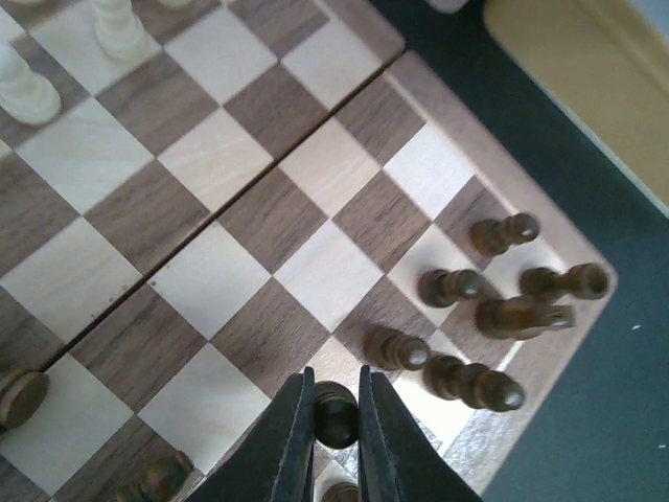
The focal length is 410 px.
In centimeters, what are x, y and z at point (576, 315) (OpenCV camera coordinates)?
(10.5, 2.7, 17.8)

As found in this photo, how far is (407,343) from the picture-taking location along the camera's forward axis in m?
0.128

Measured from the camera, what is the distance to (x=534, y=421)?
191mm

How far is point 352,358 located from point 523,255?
0.087 meters

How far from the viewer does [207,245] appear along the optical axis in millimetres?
141

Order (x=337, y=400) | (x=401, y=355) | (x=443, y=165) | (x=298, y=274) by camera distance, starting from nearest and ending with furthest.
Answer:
(x=337, y=400) → (x=401, y=355) → (x=298, y=274) → (x=443, y=165)

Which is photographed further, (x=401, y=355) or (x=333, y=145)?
(x=333, y=145)

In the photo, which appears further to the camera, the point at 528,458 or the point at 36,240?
the point at 528,458

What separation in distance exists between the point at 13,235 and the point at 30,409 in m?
0.053

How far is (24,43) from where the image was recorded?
0.137 meters

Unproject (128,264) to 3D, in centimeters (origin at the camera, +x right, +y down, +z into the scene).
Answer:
(-6.8, 0.3, 13.4)

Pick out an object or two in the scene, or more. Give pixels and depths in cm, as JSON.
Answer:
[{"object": "board", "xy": [262, 226], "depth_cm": 14.7}]

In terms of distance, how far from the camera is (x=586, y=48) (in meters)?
0.194

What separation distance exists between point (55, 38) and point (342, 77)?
0.102 metres

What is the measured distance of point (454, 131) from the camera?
0.175 m

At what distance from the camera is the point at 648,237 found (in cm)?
22.8

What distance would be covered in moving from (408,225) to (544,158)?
107 millimetres

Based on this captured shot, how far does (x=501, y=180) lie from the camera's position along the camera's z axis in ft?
0.584
